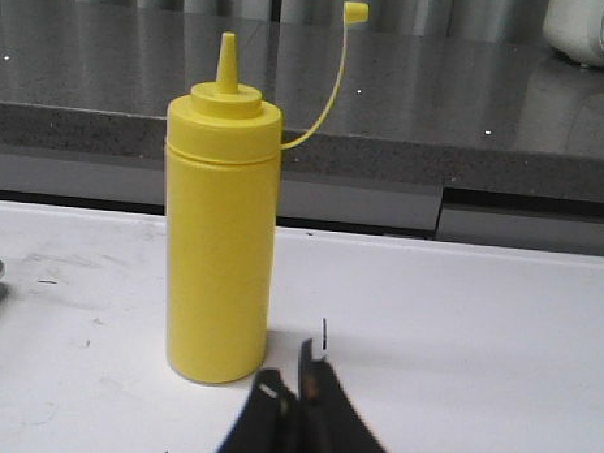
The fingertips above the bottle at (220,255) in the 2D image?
No.
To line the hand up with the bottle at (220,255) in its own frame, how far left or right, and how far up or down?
Left: 4 centimetres; down: 6 centimetres.
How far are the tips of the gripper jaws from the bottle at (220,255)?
Around 24 centimetres.
